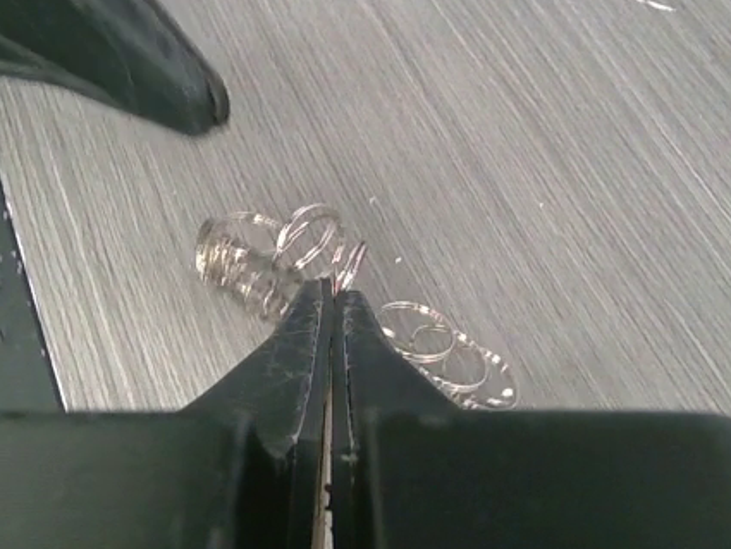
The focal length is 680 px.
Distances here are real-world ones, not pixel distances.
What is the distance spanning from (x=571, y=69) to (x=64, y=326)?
0.969 feet

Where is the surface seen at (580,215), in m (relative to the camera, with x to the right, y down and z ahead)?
(0.107, -0.030, 0.339)

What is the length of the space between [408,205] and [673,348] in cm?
14.1

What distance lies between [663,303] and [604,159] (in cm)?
7.9

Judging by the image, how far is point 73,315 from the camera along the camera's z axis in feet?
1.06

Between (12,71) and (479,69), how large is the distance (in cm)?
29.4

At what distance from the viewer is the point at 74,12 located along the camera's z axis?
92mm

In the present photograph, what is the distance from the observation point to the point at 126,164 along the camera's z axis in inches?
13.66

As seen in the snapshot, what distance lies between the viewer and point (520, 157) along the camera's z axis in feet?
1.14

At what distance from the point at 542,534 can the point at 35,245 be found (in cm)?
35.0

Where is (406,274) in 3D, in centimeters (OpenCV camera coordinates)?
(2.0, -0.1, 33.0)

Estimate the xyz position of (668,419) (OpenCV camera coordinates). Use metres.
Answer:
(0.015, 0.007, 0.035)

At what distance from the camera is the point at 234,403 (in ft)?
0.28

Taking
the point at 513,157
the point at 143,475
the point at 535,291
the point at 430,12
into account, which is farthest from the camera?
the point at 430,12

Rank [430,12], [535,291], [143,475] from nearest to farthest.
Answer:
[143,475] → [535,291] → [430,12]

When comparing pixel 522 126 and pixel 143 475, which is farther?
pixel 522 126

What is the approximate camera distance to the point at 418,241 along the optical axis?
1.097 feet

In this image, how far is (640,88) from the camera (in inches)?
14.18

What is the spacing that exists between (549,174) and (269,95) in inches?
6.07

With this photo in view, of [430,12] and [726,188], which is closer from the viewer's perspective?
[726,188]

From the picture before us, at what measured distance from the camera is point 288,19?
37.4cm

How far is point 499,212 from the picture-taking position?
33.9 centimetres
